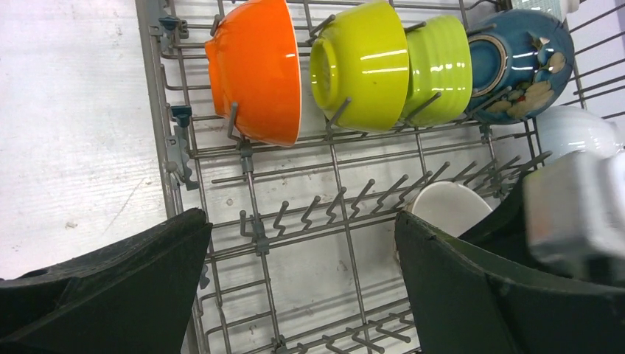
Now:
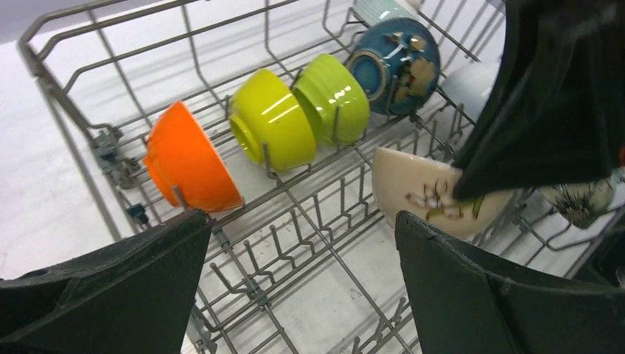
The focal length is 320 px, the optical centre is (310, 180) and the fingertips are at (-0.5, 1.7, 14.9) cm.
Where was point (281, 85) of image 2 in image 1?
[401, 34]
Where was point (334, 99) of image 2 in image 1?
[435, 69]
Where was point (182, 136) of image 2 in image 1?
[267, 45]
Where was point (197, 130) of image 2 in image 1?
[289, 46]
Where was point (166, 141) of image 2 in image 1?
[245, 38]
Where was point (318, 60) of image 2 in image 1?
[445, 22]
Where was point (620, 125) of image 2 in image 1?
out of view
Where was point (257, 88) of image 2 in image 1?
[372, 24]
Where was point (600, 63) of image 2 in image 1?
out of view
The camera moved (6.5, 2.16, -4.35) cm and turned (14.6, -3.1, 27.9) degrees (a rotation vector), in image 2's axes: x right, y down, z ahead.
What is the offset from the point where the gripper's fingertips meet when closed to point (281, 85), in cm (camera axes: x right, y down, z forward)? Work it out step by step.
Same point in image 1: (401, 34)
Lens distortion: small
Without the rotation = (401, 34) rotated by (-14.6, 3.1, -27.9) degrees = (356, 94)
Shift in x = 356 - 281 = 75 px
Pixels from centre = 356 - 310 = 46 px
Depth = (focal length * move right - pixels from centre * move ahead) / shift = (320 * 6.5 - 46 * (-4.35)) / 75 = (2080 - (-200.1)) / 75 = 2280.1 / 75 = 30.4 cm
Right of the camera = (x - centre x) * depth / focal length = (281 - 310) * 30.4 / 320 = -2.8 cm
Down from the camera = (y - centre y) * depth / focal length = (85 - 180) * 30.4 / 320 = -9.0 cm
Offset = (right, down, depth) - fingertips = (-2.8, -9.0, 30.4) - (-0.5, 1.7, 14.9) = (-2.3, -10.7, 15.5) cm
Between the fingers? no
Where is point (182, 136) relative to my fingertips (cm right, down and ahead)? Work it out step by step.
Same point in image 1: (267, 45)
Lens distortion: small
Without the rotation = (267, 45) rotated by (-14.6, 3.1, -27.9) degrees = (251, 160)
Shift in x = 251 - 182 = 69 px
Pixels from centre = 251 - 310 = -59 px
Depth = (focal length * move right - pixels from centre * move ahead) / shift = (320 * 6.5 - (-59) * (-4.35)) / 69 = (2080 - 256.65) / 69 = 1823.35 / 69 = 26.4 cm
Right of the camera ≈ -10.7 cm
Down from the camera ≈ -3.7 cm
Offset = (right, down, depth) - fingertips = (-10.7, -3.7, 26.4) - (-0.5, 1.7, 14.9) = (-10.2, -5.4, 11.5) cm
Between the fingers? no
